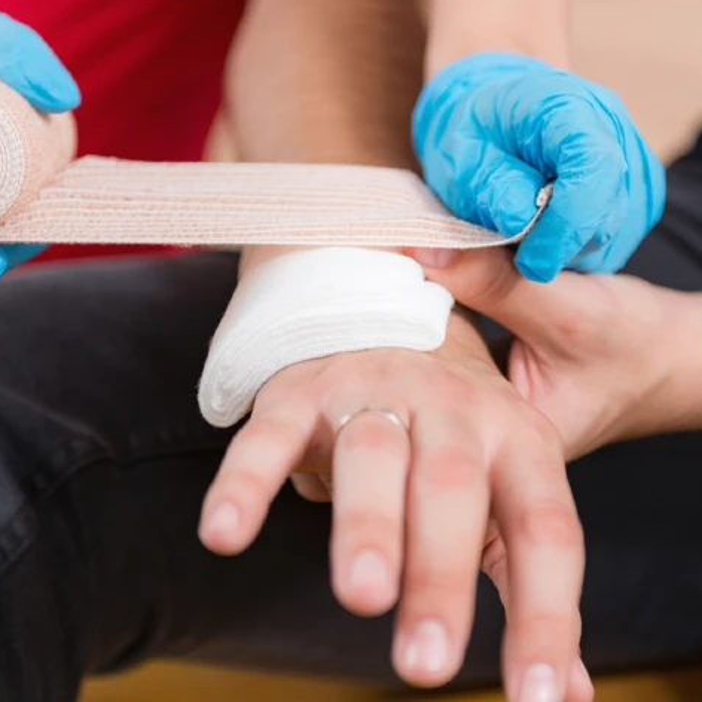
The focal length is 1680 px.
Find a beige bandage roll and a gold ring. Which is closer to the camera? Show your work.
Beige bandage roll: pixel (89, 198), depth ≈ 62.7 cm
Gold ring: pixel (371, 411), depth ≈ 54.6 cm
Comparison: 54.6 < 62.7
Answer: gold ring
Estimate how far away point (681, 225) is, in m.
0.804
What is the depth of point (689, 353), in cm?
64.9
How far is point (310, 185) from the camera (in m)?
0.638
